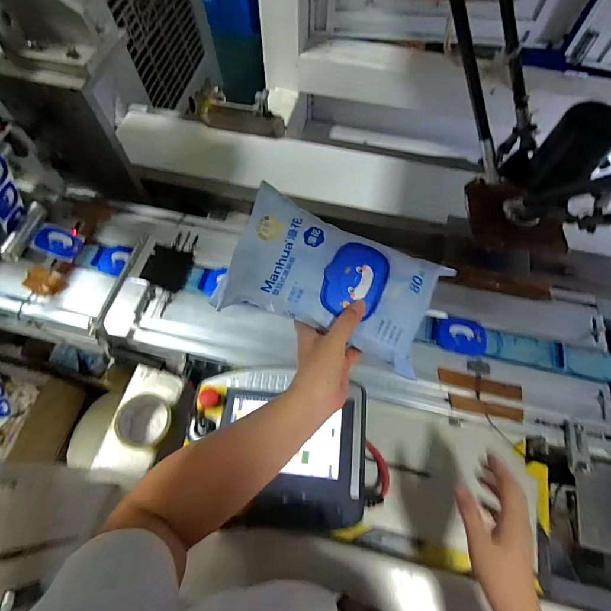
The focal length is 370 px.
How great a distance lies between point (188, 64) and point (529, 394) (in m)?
1.484

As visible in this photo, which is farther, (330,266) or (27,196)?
(27,196)

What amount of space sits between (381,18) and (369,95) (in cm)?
17.1

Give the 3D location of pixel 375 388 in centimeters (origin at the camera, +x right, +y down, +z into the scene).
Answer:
(11.1, 13.1, 58.2)

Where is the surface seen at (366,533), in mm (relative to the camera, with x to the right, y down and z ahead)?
(86, 318, 514)

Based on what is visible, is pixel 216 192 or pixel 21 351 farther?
pixel 21 351

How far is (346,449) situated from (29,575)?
1.167ft

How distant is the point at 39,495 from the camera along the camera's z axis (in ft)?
1.166

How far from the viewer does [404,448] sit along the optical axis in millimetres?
563

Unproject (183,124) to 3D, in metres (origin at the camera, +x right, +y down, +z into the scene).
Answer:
(-0.280, -0.416, 0.847)

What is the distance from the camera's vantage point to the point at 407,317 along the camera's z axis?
1.301ft

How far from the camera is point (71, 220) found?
0.668m

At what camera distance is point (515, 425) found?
0.550 m

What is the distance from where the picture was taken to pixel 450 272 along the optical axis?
1.409ft

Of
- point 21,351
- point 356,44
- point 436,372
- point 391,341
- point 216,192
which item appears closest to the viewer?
point 391,341

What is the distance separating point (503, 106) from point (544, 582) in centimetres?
66.7

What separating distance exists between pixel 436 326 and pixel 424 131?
2.341 feet

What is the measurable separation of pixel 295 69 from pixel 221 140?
0.311 meters

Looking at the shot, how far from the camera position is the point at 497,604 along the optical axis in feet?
1.141

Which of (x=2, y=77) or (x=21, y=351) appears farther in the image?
(x=21, y=351)

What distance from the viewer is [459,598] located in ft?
1.527

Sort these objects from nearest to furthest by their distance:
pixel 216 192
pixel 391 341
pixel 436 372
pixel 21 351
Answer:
pixel 391 341
pixel 436 372
pixel 216 192
pixel 21 351

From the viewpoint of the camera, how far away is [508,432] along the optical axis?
0.558 m
